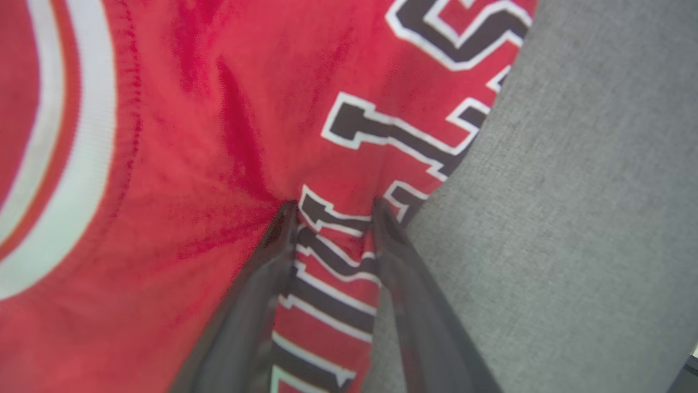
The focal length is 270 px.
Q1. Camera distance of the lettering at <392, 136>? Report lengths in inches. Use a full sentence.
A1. The z-distance from the camera to the lettering at <392, 136> is 3.4 in.

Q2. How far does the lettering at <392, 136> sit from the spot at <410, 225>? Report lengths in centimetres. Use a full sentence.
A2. The actual distance between the spot at <410, 225> and the lettering at <392, 136> is close to 3.1 cm.

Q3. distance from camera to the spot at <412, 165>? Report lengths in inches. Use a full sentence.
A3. The distance between the lens and the spot at <412, 165> is 3.5 in.

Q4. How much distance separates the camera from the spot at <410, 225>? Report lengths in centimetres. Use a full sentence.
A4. In camera coordinates, the spot at <410, 225> has a depth of 9.3 cm.

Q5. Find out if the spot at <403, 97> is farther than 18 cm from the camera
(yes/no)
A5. No.

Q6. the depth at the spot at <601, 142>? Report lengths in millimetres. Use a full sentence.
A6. The depth of the spot at <601, 142> is 96 mm.

